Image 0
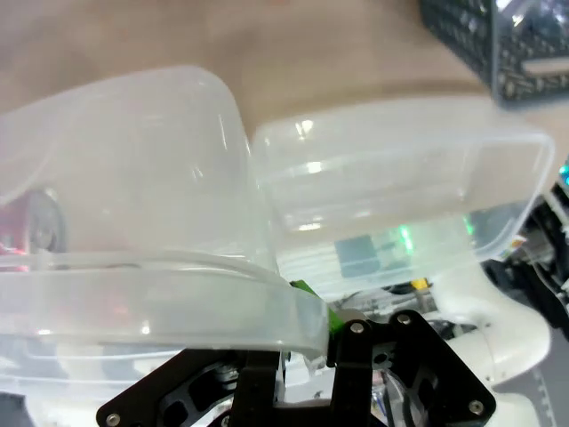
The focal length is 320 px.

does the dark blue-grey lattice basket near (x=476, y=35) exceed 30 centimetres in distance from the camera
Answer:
No.
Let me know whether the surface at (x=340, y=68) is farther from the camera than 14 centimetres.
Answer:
Yes.
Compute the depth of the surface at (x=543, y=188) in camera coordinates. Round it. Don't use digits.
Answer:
Forty-four centimetres.
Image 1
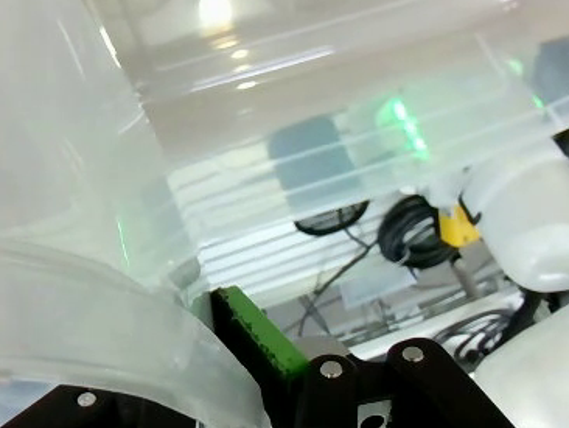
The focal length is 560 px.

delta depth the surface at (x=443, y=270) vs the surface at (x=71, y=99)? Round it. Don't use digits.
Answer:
Sixty-three centimetres.
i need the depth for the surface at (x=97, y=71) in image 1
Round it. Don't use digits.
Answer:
Twenty-nine centimetres.
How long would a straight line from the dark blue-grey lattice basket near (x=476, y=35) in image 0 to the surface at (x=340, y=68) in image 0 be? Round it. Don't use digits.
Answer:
Fourteen centimetres.
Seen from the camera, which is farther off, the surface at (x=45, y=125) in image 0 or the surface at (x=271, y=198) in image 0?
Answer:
The surface at (x=271, y=198) in image 0.
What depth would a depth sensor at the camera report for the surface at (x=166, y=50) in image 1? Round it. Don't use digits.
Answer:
Thirty-two centimetres.
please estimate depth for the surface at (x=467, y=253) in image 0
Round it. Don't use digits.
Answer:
Forty centimetres.
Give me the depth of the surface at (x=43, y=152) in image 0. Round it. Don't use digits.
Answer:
Twenty-six centimetres.
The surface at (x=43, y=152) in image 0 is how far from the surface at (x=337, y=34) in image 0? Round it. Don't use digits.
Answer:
Thirty-one centimetres.
